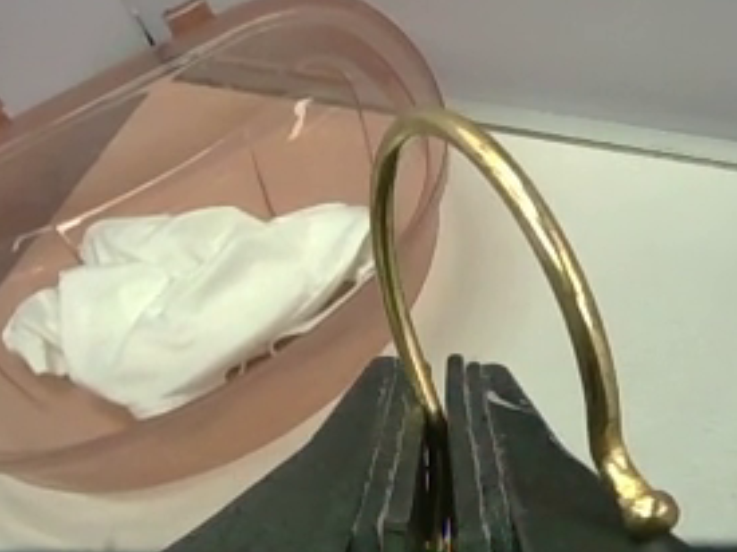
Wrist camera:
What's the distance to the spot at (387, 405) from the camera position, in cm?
Roughly 12.2 cm
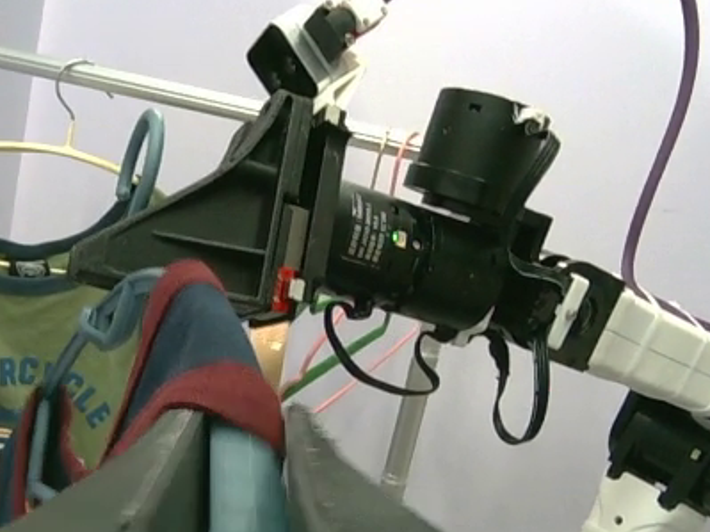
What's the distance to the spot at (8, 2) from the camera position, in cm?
Roughly 85.0 cm
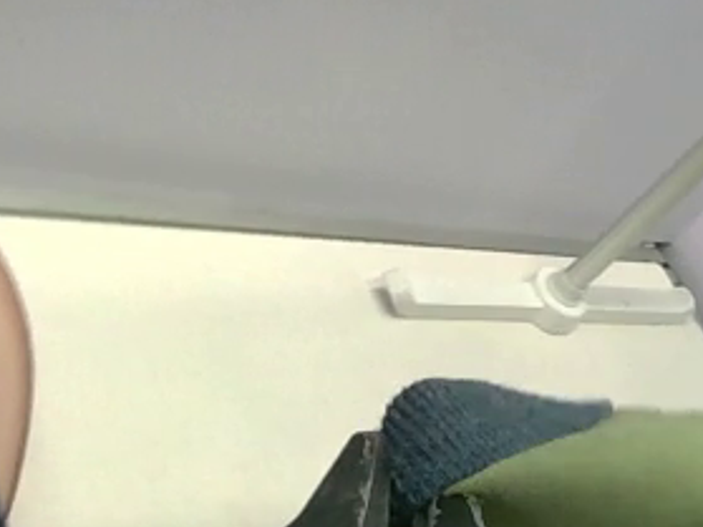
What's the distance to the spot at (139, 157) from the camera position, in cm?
Roughly 72.1 cm
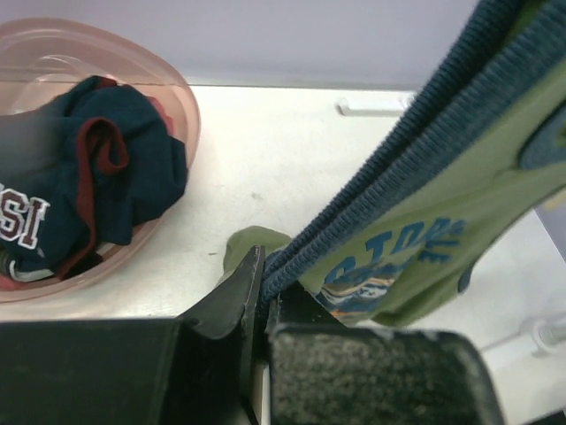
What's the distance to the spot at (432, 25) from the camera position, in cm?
Roughly 73.5 cm
